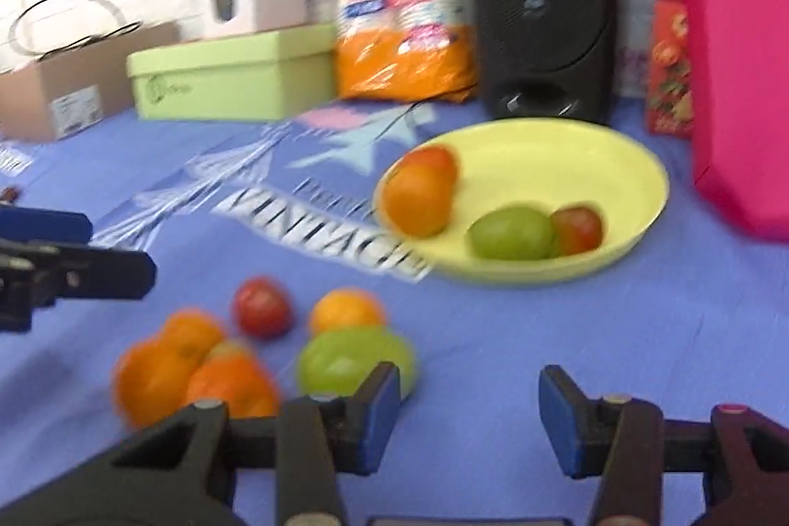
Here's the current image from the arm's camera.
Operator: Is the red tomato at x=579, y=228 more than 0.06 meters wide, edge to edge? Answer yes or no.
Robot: no
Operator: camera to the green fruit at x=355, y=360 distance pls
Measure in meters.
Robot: The camera is 0.208 meters from the green fruit at x=355, y=360.
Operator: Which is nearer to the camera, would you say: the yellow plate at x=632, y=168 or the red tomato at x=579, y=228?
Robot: The closer one is the red tomato.
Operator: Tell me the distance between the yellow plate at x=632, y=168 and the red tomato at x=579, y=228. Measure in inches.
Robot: Around 4.5 inches.
